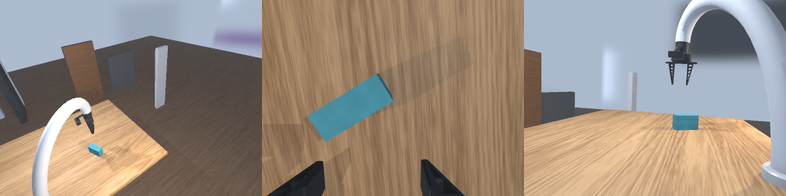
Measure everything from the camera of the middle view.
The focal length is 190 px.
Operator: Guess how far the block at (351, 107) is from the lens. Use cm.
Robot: 22.1 cm.
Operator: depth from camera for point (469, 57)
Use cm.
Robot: 27.5 cm.
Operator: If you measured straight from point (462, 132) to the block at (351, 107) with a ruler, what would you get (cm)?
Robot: 17.8 cm.
